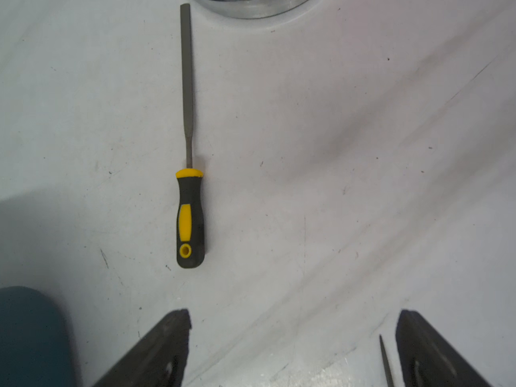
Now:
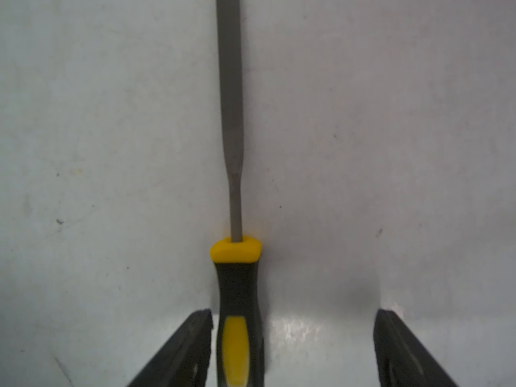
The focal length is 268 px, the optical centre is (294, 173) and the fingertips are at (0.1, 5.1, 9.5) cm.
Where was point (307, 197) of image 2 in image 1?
[224, 147]
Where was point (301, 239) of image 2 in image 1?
[223, 170]
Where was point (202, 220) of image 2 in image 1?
[175, 165]
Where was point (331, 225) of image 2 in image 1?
[237, 161]
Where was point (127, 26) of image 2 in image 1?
[145, 79]
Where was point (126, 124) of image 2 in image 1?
[143, 122]
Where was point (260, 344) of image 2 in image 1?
[200, 224]
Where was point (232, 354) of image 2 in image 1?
[183, 224]
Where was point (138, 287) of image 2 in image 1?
[144, 204]
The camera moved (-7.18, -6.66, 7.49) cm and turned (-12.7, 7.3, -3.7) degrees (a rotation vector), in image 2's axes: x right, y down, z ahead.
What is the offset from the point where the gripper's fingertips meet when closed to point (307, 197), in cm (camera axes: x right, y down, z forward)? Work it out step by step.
Match in image 1: (224, 147)
Lens distortion: small
With the camera's turn undone = (224, 147) rotated by (12.7, -7.3, 3.7) degrees = (185, 76)
Disparity in x = 185 - 307 = -122 px
Pixels from centre = 185 - 294 = -109 px
Depth = (focal length × move right - pixels from centre × move ahead) / disparity = (268 × (-7.18) - (-109) × 7.49) / (-122) = (-1924.24 - (-816.41)) / (-122) = -1107.83 / (-122) = 9.1 cm
Right of the camera = (x - centre x) × depth / focal length = (307 - 294) × 9.1 / 268 = 0.4 cm
Down from the camera = (y - centre y) × depth / focal length = (197 - 173) × 9.1 / 268 = 0.8 cm
From the fingertips = (right, down, depth) - fingertips = (0.4, 0.8, 9.1) - (0.1, 5.1, 9.5) = (0.3, -4.3, -0.4) cm
Between the fingers? no
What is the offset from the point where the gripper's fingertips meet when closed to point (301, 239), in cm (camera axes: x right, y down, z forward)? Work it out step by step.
Match in image 1: (223, 170)
Lens distortion: small
With the camera's turn undone = (223, 170) rotated by (12.7, -7.3, 3.7) degrees = (184, 102)
Disparity in y = 102 - 239 = -137 px
Pixels from centre = 102 - 173 = -71 px
Depth = (focal length × move down - pixels from centre × move ahead) / disparity = (268 × (-6.66) - (-71) × 7.49) / (-137) = (-1784.88 - (-531.79)) / (-137) = -1253.09 / (-137) = 9.1 cm
Right of the camera ≈ 0.2 cm
Down from the camera ≈ 2.1 cm
From the fingertips = (right, down, depth) - fingertips = (0.2, 2.1, 9.1) - (0.1, 5.1, 9.5) = (0.1, -3.0, -0.4) cm
Between the fingers? no
